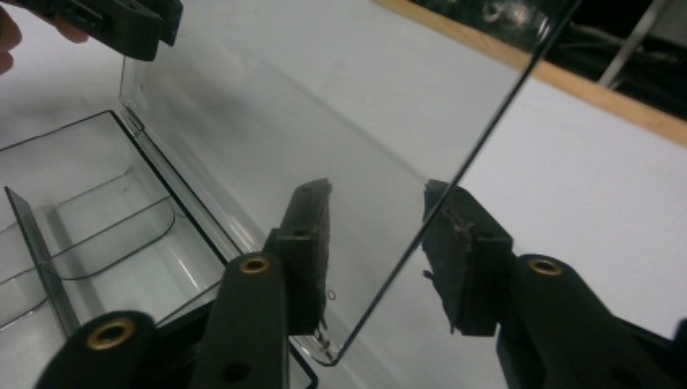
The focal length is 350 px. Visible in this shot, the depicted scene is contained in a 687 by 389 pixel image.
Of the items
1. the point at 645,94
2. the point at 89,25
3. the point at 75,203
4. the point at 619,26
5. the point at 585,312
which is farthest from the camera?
the point at 619,26

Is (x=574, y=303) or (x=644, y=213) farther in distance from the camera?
(x=644, y=213)

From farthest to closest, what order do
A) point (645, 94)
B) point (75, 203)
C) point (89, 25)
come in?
point (645, 94)
point (75, 203)
point (89, 25)

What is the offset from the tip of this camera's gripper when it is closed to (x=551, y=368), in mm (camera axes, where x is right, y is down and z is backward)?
(22, 19, 61)

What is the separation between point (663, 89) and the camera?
4.963 feet

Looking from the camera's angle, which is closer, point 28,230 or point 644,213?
point 28,230

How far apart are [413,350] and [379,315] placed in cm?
2.2

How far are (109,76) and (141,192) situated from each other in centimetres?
14.3

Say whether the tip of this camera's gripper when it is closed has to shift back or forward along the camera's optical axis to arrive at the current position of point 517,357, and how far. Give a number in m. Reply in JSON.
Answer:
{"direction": "back", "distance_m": 0.048}

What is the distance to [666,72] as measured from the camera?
5.271 ft

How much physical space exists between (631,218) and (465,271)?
20.5 centimetres

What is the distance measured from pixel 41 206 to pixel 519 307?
0.817 ft

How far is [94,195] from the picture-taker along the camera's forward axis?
0.684 feet

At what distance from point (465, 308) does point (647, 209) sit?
217 millimetres

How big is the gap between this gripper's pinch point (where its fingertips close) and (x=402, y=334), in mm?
81

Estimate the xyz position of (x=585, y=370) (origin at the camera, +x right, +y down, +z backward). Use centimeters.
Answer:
(3.4, 2.4, -4.8)

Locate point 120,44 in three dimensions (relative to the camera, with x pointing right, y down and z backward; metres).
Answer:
(-0.101, -0.068, -0.159)

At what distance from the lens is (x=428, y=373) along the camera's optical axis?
15.4 cm

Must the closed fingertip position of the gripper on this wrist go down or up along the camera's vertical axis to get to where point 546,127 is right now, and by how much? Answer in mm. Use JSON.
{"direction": "up", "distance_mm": 58}

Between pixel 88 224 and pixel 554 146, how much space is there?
1.004 ft

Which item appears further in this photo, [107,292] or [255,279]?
[107,292]

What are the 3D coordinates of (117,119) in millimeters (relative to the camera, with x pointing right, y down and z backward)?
(-121, -40, -188)

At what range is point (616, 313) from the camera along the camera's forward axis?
17.5cm

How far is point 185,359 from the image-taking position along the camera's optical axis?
0.200 ft

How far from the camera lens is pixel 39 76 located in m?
0.286

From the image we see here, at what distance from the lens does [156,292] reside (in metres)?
0.171

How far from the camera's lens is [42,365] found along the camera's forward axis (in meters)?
0.149
